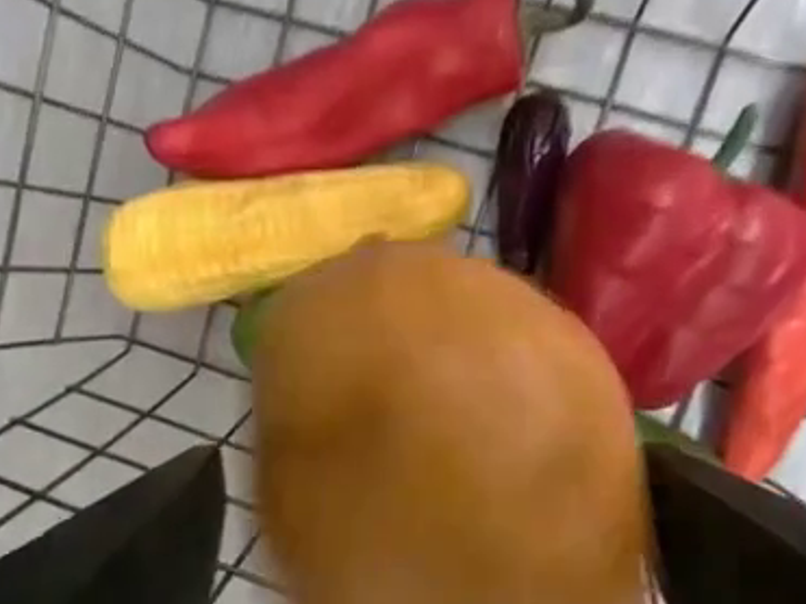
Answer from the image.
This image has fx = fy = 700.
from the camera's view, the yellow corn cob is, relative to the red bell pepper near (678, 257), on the left.
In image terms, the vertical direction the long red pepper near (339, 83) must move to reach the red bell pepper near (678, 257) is down.
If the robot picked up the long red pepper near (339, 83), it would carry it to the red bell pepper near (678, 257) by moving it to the right in the frame.
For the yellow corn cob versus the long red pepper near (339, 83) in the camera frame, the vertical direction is down.
